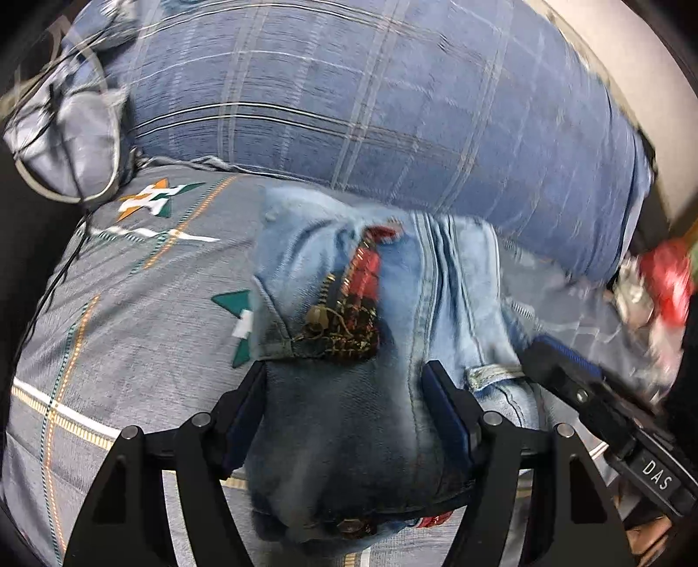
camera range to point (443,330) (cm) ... 13.4
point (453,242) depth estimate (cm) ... 17.1
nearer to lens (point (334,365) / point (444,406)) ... point (444,406)
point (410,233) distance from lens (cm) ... 16.7
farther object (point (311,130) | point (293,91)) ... point (311,130)
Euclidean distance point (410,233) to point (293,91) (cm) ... 21.1
